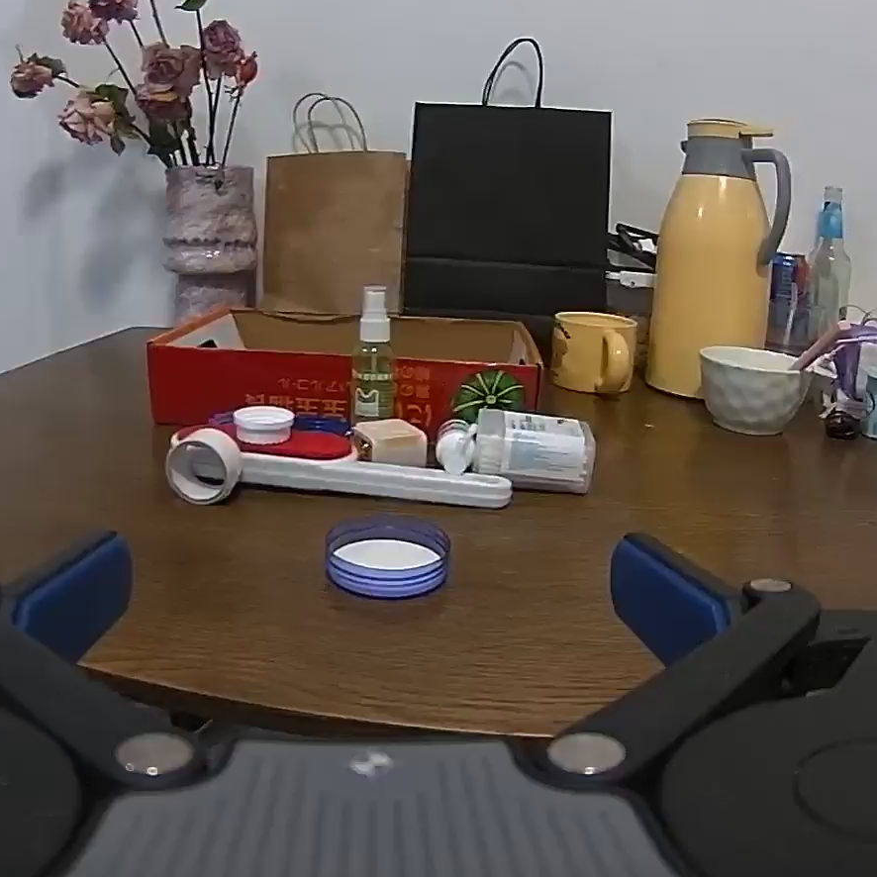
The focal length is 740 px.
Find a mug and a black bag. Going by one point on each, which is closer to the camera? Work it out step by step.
Mug: at (594, 348), depth ≈ 77.1 cm
Black bag: at (506, 210), depth ≈ 89.4 cm
Compare the depths: 77.1 < 89.4
Answer: mug
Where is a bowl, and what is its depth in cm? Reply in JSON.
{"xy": [753, 393], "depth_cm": 61.9}
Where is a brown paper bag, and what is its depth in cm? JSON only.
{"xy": [335, 205], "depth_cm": 98.4}
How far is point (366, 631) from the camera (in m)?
0.332
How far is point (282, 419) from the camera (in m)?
0.500
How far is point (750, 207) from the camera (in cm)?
72.2
